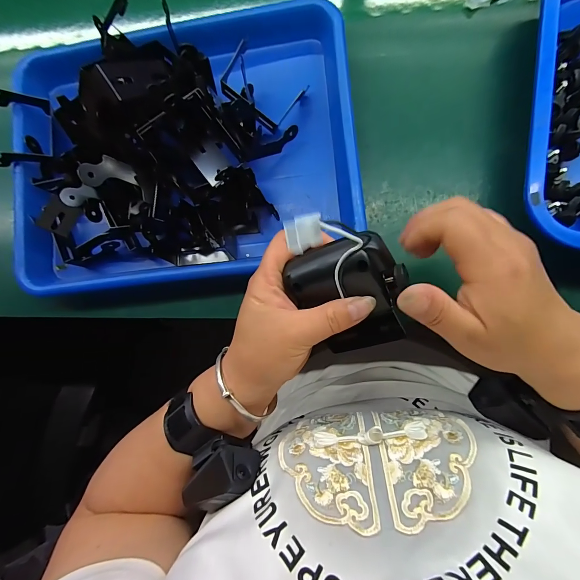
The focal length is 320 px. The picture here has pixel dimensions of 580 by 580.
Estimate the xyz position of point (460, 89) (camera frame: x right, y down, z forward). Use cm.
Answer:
(15.9, -18.6, 29.7)

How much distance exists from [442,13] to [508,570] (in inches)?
17.36

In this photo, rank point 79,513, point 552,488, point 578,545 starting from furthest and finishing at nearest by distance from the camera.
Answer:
point 79,513, point 552,488, point 578,545

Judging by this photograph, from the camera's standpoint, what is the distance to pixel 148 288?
42.3cm

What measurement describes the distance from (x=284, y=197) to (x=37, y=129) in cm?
26.1

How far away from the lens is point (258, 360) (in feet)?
0.685

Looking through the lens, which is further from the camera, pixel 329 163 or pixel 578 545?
pixel 329 163

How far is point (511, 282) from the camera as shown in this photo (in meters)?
0.166

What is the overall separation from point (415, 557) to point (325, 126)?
0.334 metres

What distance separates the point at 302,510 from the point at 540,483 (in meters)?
0.139

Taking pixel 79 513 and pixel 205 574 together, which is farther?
pixel 79 513

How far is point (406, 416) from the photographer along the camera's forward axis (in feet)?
0.779

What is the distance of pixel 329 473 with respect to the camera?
0.204 m

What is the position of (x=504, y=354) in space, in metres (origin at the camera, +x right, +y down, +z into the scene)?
(0.119, 0.036, 0.172)

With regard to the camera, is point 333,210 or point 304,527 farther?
point 333,210

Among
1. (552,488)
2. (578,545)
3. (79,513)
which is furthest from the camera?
(79,513)

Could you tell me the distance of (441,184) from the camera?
290 millimetres

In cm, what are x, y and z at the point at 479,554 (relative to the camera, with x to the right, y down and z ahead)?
(10.1, 14.1, 16.3)

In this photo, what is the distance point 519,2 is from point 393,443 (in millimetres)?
413

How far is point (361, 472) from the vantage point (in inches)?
8.05

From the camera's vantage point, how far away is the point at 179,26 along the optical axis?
30.9 cm

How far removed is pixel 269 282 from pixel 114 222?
180 millimetres

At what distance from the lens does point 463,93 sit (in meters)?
0.297
